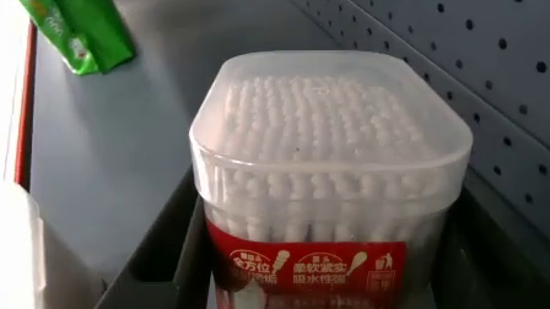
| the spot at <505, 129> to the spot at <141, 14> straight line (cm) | 44.1 |
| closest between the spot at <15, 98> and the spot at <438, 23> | spot at <438, 23> |
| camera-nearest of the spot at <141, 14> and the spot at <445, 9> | spot at <445, 9> |
